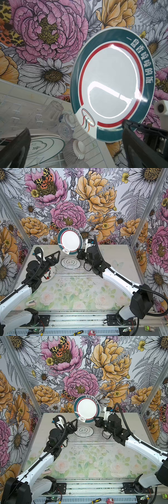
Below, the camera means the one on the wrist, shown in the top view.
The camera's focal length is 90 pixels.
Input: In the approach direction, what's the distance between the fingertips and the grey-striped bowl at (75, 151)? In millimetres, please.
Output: Looking down the gripper's axis, the fingertips are behind the grey-striped bowl at (75, 151) by 160 mm.
